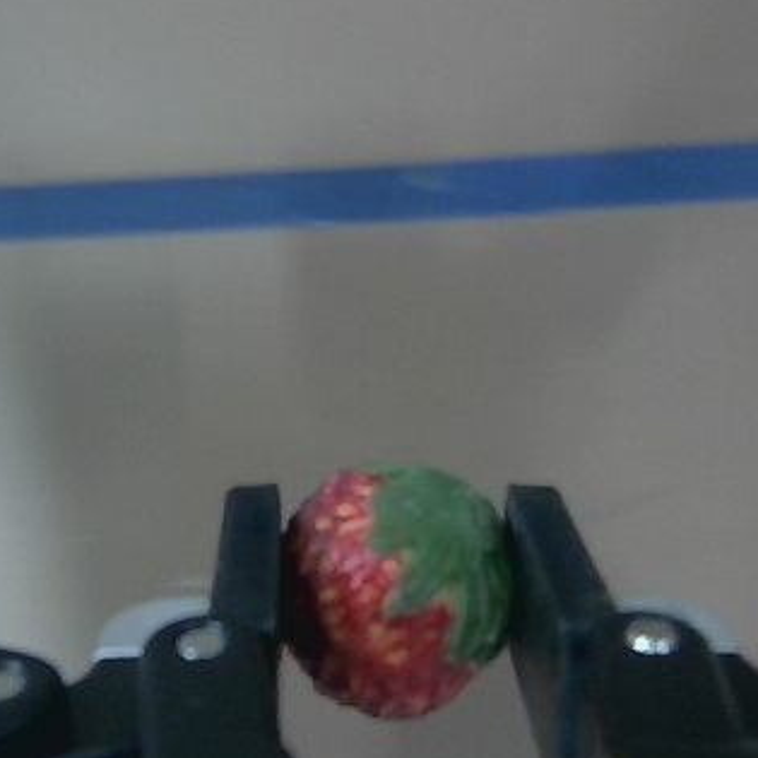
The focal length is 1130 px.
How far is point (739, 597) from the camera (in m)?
0.210
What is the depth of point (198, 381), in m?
0.203
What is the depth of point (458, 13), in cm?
18.2
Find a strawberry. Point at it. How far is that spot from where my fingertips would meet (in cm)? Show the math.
Where the fingertips would meet: pixel (396, 560), depth ≈ 15.9 cm
Strawberry: pixel (395, 549), depth ≈ 14.0 cm
Forward = object depth - fingertip depth = 14.0 - 15.9 = -1.9 cm
Right of the fingertips ≈ -0.1 cm
Down from the fingertips ≈ -0.6 cm
Straight-line distance = sqrt(forward^2 + right^2 + down^2) = sqrt((-1.9)^2 + (-0.1)^2 + (-0.6)^2) = 2.0 cm
